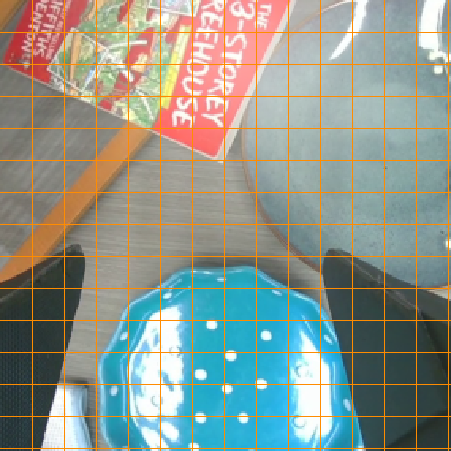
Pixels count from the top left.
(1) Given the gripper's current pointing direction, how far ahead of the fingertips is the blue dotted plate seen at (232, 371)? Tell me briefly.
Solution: About 1.7 centimetres along the axis.
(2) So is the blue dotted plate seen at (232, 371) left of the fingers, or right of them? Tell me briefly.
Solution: Right, no doubt.
